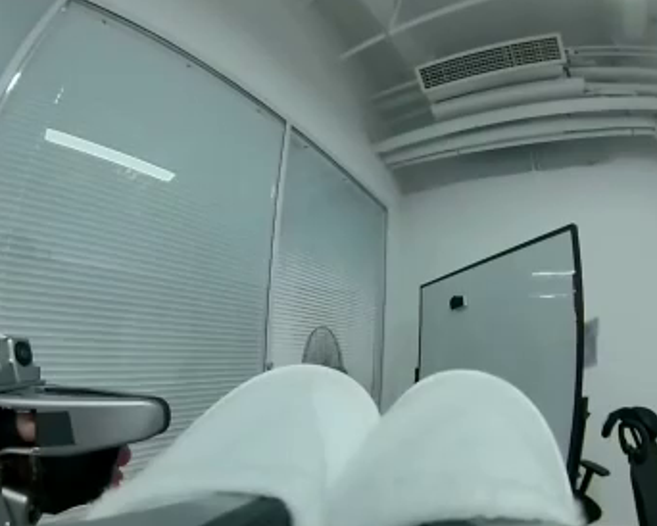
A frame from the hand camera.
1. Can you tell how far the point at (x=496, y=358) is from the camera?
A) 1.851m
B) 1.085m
B)
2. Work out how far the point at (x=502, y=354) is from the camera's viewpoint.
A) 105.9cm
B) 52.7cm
A)
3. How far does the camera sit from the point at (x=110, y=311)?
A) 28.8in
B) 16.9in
A)
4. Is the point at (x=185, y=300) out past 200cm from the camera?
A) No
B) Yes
A)
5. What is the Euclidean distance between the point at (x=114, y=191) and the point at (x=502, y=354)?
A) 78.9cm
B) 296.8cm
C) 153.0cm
C)
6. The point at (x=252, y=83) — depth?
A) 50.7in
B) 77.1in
A)
